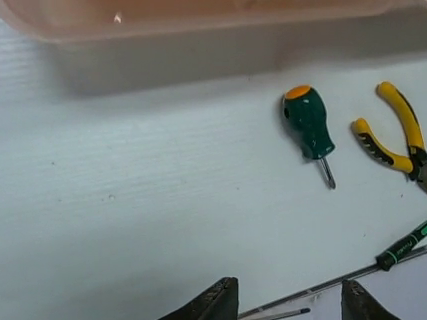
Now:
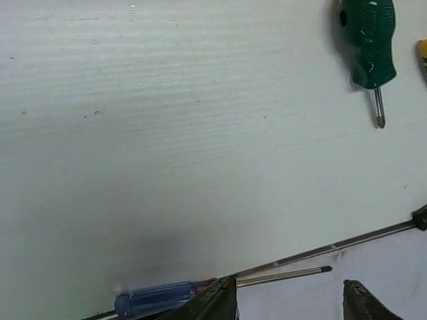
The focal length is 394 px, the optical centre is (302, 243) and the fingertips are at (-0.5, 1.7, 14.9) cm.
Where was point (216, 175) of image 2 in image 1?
[203, 236]
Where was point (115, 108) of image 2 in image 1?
[124, 192]
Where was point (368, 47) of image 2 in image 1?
[308, 130]
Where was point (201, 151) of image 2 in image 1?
[190, 218]
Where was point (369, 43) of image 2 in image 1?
[309, 127]
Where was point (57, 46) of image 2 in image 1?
[83, 153]
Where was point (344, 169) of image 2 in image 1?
[308, 224]
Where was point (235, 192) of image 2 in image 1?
[219, 249]
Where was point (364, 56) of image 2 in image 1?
[307, 137]
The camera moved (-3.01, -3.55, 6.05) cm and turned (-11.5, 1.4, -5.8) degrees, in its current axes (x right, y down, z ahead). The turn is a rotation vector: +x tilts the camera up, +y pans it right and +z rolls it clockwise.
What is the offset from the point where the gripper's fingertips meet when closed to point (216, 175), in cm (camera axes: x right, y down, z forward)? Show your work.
Same point in image 1: (203, 236)
Lens distortion: small
With the camera's turn undone = (203, 236) rotated by (11.5, -1.4, 5.8) degrees = (195, 144)
Shift in y = 144 - 175 = -31 px
Pixels from centre = 144 - 243 = -99 px
Depth = (focal length * move down - pixels from centre * move ahead) / shift = (394 * (-3.55) - (-99) * 6.05) / (-31) = (-1398.7 - (-598.95)) / (-31) = -799.75 / (-31) = 25.8 cm
Right of the camera = (x - centre x) * depth / focal length = (216 - 302) * 25.8 / 394 = -5.6 cm
Down from the camera = (y - centre y) * depth / focal length = (175 - 243) * 25.8 / 394 = -4.5 cm
Offset = (right, down, depth) - fingertips = (-5.6, -4.5, 25.8) - (-0.5, 1.7, 14.9) = (-5.1, -6.2, 10.9) cm
Between the fingers? no
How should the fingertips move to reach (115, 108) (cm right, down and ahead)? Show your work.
Same point in image 1: (124, 192)
Lens distortion: small
With the camera's turn undone = (124, 192) rotated by (11.5, -1.4, 5.8) degrees = (113, 87)
Shift in y = 87 - 108 = -21 px
Pixels from centre = 87 - 243 = -156 px
Depth = (focal length * move down - pixels from centre * move ahead) / shift = (394 * (-3.55) - (-156) * 6.05) / (-21) = (-1398.7 - (-943.8)) / (-21) = -454.9 / (-21) = 21.7 cm
Right of the camera = (x - centre x) * depth / focal length = (115 - 302) * 21.7 / 394 = -10.3 cm
Down from the camera = (y - centre y) * depth / focal length = (108 - 243) * 21.7 / 394 = -7.4 cm
Offset = (right, down, depth) - fingertips = (-10.3, -7.4, 21.7) - (-0.5, 1.7, 14.9) = (-9.8, -9.1, 6.8) cm
Between the fingers? no
